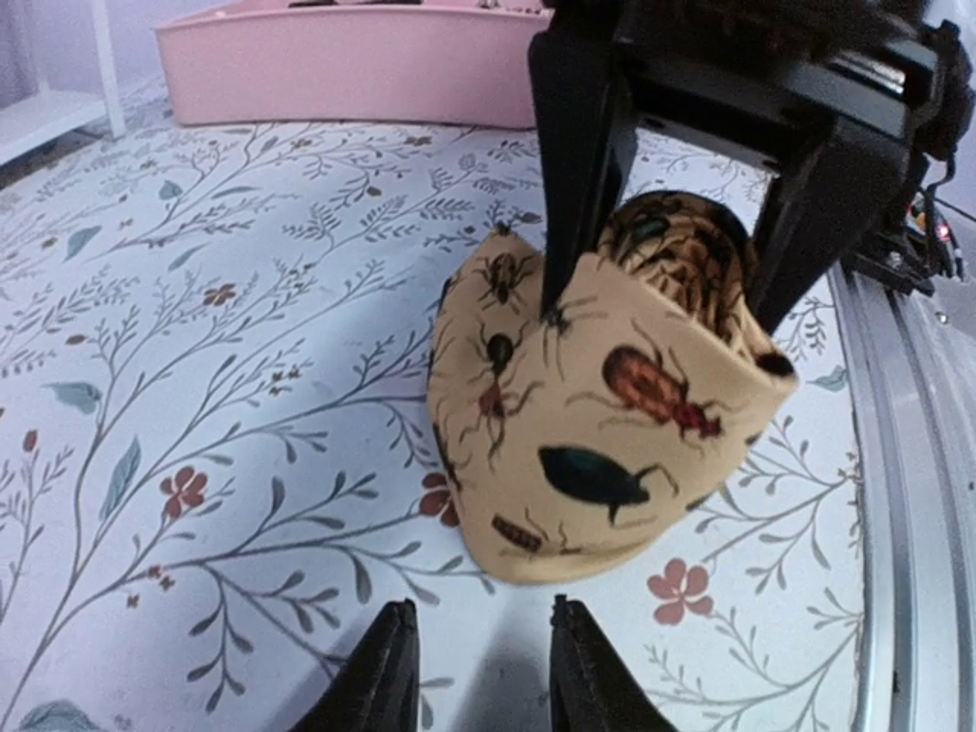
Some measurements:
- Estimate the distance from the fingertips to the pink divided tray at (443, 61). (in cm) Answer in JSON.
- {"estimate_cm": 32.1}
